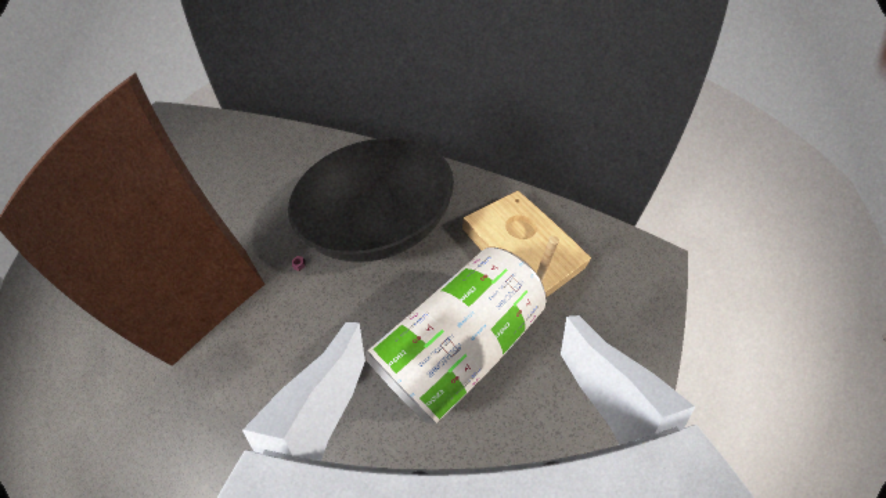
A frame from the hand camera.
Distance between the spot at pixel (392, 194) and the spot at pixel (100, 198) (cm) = 28.7
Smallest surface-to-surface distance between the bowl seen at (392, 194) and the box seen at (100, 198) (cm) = 5.6
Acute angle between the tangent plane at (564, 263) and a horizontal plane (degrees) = 0
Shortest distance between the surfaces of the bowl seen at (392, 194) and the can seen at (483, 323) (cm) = 4.4
